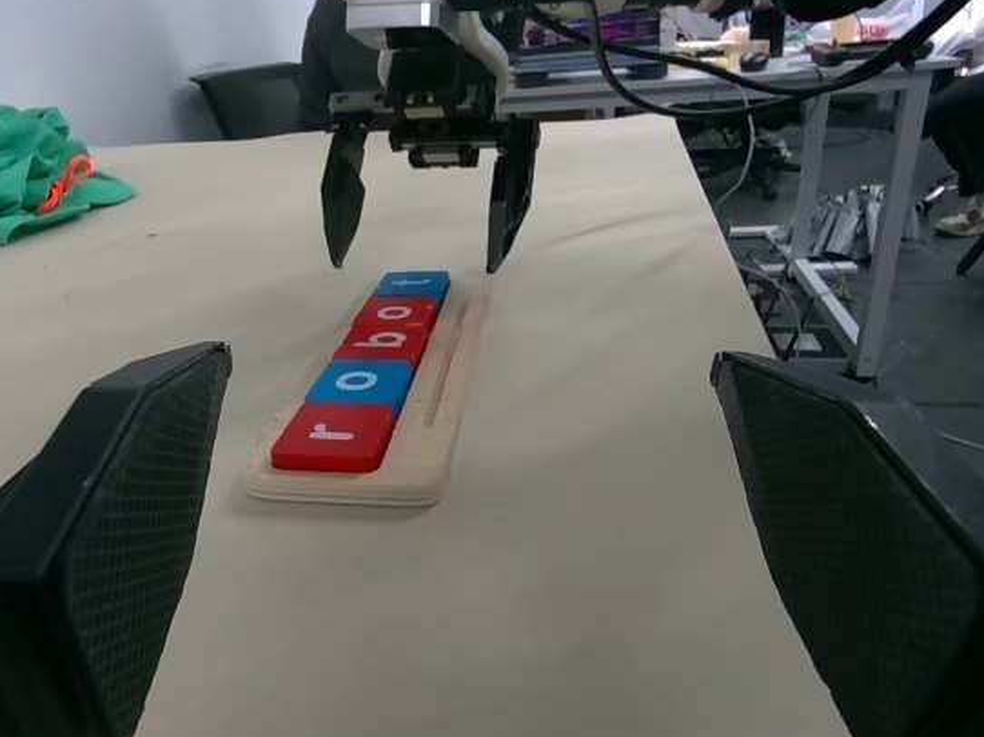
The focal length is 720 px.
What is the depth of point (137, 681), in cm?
7.0
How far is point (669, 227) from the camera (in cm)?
39.1
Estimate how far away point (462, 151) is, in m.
0.335
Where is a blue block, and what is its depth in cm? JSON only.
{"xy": [351, 382], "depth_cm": 23.8}
